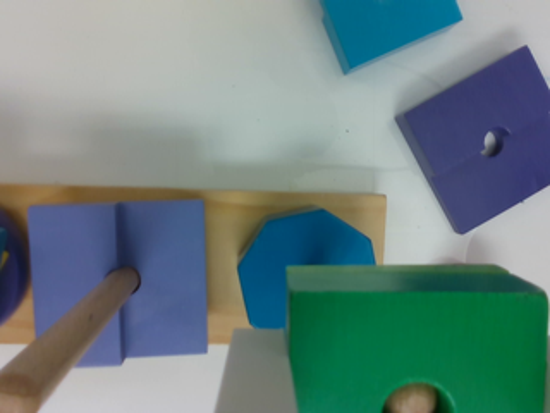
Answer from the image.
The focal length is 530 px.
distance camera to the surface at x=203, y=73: 12.0 in.
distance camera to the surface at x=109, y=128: 11.9 in.
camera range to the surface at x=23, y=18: 11.6 in.
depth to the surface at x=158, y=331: 10.2 in.
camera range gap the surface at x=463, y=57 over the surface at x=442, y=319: 8.6 in.
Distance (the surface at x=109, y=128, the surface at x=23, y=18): 3.0 in.
